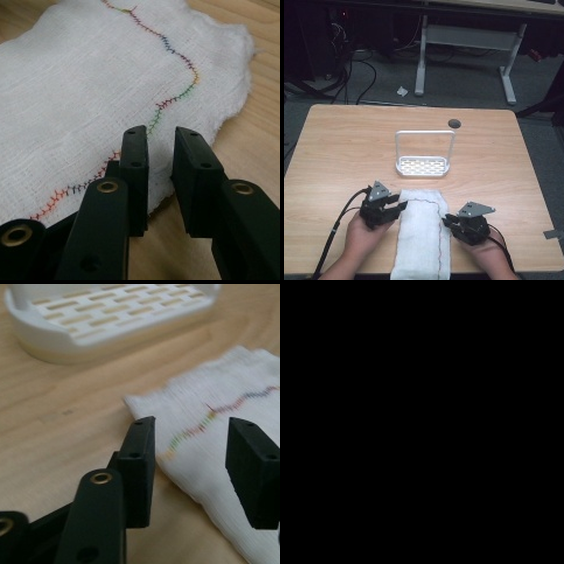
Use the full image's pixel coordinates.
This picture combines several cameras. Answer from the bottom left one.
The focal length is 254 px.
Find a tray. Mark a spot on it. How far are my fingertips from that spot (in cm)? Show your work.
Where the fingertips would meet: at (190, 438), depth ≈ 11.2 cm
Tray: at (106, 319), depth ≈ 17.3 cm
Forward = object depth - fingertip depth = 17.3 - 11.2 = 6.1 cm
Right of the fingertips ≈ -5.1 cm
Down from the fingertips ≈ -7.8 cm
Total distance = √(forward² + right² + down²) = √(6.1² + (-5.1)² + (-7.8)²) = 11.1 cm
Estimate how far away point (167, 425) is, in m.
0.135
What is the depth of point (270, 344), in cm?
21.4
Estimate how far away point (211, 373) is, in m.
0.170
